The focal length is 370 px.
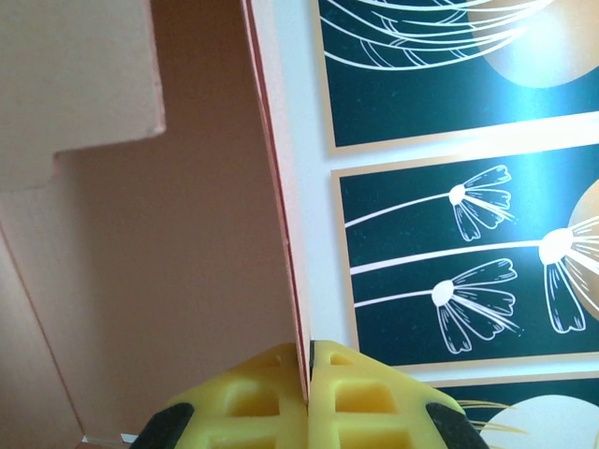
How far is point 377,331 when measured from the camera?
0.579 m

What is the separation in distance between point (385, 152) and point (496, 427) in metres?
0.476

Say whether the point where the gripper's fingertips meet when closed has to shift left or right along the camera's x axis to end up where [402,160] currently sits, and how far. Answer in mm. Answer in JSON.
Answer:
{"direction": "right", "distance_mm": 147}

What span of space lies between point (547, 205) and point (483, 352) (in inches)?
9.43

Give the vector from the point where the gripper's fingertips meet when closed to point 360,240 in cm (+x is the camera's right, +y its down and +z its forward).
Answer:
(9.0, -1.6, 46.3)

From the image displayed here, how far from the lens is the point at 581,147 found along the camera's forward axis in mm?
502

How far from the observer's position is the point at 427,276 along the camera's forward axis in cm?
55.6

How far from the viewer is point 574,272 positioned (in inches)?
20.96

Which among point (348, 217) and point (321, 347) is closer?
point (321, 347)

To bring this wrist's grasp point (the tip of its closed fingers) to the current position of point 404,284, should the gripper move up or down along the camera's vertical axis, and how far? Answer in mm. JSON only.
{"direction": "down", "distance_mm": 51}

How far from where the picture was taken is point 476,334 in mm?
564

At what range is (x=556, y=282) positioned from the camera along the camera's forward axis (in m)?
0.538

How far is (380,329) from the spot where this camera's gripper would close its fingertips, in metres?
0.516

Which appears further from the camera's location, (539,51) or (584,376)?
(584,376)

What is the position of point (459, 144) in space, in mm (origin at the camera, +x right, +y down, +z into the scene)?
(225, -118, 519)

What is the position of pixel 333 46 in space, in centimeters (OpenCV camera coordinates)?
(4.8, -25.4, 51.2)

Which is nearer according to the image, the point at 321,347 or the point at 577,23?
the point at 321,347

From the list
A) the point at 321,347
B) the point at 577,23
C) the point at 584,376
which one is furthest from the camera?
the point at 584,376

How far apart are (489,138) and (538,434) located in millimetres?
474

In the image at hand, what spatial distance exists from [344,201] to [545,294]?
327 millimetres

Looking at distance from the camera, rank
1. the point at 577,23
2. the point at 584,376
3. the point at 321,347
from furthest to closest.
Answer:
the point at 584,376 > the point at 577,23 > the point at 321,347

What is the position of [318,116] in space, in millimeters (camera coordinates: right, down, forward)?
(28, -161, 530)

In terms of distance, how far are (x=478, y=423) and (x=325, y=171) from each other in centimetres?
47.4

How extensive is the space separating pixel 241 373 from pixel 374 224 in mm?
492

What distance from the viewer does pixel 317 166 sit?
54.2 centimetres

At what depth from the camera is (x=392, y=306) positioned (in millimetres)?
569

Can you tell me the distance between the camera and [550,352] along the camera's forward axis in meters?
0.557
